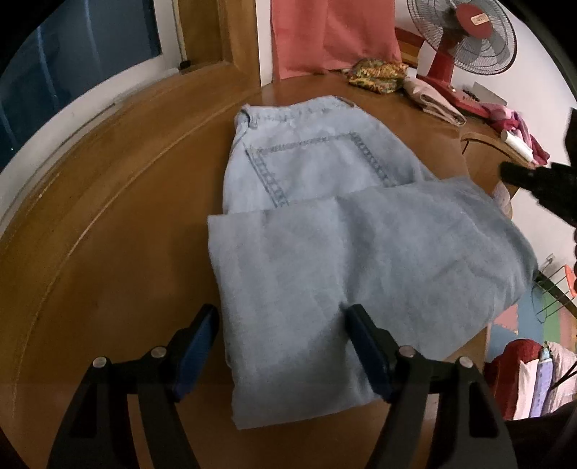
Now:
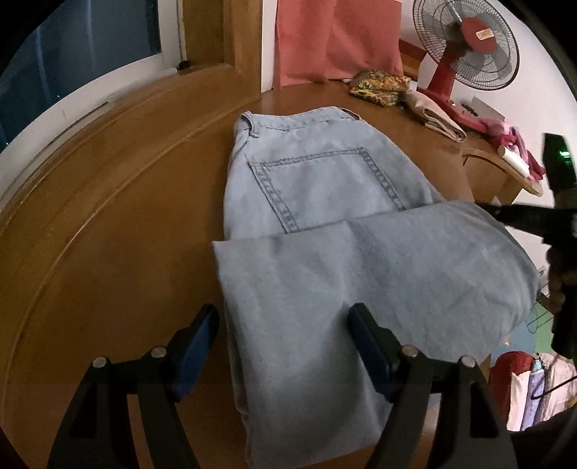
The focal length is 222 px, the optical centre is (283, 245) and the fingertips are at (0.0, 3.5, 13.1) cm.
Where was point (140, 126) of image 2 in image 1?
[146, 123]
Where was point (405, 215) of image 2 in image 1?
[393, 190]
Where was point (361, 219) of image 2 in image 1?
[349, 194]
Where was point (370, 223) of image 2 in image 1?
[356, 196]
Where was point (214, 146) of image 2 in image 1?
[216, 137]
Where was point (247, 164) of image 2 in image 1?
[245, 151]
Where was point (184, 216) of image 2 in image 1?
[187, 201]
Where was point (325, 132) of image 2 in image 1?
[320, 120]
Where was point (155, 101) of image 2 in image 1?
[160, 99]
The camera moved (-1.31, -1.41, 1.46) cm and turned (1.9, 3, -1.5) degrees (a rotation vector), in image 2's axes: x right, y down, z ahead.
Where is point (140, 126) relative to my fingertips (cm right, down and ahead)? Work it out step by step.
In image 1: (146, 123)
Lens distortion: too large to triangulate
Estimated depth ~ 18.7 cm
Right of the camera ~ -16.3 cm
Down from the camera ~ -13.5 cm
From the fingertips = (right, down, depth) - fingertips = (-16.3, -13.5, 18.7) - (0.0, 3.5, 13.1) = (-16.3, -17.0, 5.6) cm
Between the fingers? no
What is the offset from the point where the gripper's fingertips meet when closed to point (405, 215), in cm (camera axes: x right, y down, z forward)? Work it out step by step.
In image 1: (393, 190)
Lens distortion: too large to triangulate
Estimated depth ~ 14.2 cm
Right of the camera ~ 8.9 cm
Down from the camera ~ -2.1 cm
From the fingertips = (right, down, depth) - fingertips = (8.9, -2.1, 14.2) - (0.0, 3.5, 13.1) = (8.9, -5.6, 1.1) cm
Between the fingers? no
